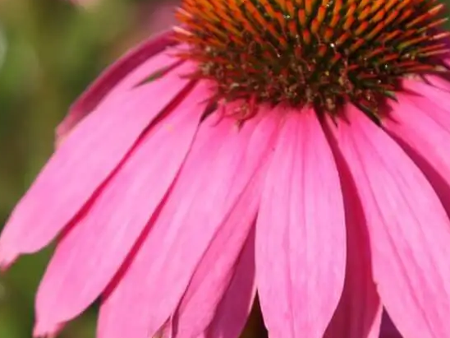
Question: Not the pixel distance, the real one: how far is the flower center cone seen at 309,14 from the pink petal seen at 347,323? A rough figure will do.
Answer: approximately 5 cm

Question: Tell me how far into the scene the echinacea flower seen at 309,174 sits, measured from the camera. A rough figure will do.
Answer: approximately 24 cm

